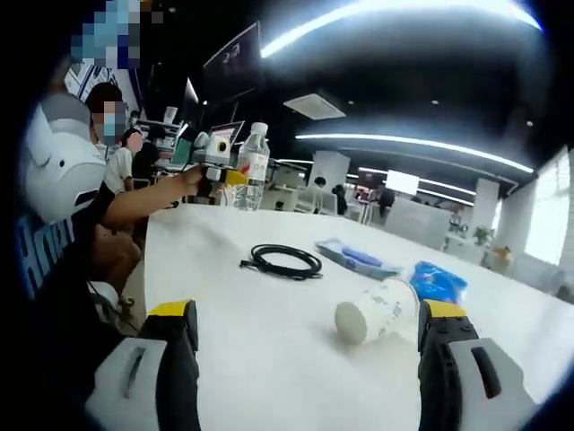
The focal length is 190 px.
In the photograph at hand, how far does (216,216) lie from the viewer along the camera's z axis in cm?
57.3

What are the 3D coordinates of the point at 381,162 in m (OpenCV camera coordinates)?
(2.209, -1.600, 4.964)

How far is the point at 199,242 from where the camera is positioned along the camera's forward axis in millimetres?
344

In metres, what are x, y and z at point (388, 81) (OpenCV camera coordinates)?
(1.241, -2.020, 2.051)

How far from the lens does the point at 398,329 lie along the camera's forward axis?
17.5 centimetres

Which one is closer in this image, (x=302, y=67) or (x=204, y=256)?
(x=204, y=256)

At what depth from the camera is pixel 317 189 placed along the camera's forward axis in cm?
354.4

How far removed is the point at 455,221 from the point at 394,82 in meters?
4.024

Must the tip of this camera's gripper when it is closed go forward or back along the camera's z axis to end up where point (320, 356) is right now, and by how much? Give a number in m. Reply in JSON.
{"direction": "forward", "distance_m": 0.023}

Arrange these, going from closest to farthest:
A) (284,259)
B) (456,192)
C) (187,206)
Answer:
1. (284,259)
2. (187,206)
3. (456,192)

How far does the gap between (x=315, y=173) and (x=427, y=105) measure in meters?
3.623

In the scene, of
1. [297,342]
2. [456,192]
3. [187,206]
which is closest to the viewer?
[297,342]

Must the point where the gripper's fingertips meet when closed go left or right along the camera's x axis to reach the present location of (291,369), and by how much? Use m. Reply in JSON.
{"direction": "left", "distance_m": 0.023}

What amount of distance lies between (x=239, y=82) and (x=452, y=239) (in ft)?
10.629

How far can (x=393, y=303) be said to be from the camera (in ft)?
0.571

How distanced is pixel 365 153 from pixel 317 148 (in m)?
1.424

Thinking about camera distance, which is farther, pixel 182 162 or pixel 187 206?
pixel 182 162

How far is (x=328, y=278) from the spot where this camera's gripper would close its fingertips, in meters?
0.216

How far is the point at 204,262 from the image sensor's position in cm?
27.6

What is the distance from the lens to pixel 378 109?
298.6 cm

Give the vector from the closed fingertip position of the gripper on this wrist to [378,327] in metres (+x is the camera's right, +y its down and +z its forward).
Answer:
(0.062, 0.052, 0.030)

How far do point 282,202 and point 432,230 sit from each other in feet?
14.835

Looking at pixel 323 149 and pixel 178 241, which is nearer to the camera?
pixel 178 241

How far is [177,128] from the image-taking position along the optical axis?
3.647m

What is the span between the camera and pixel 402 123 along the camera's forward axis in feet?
10.244

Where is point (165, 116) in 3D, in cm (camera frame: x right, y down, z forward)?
(-332.3, -246.8, 316.8)

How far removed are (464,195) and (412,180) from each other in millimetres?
2665
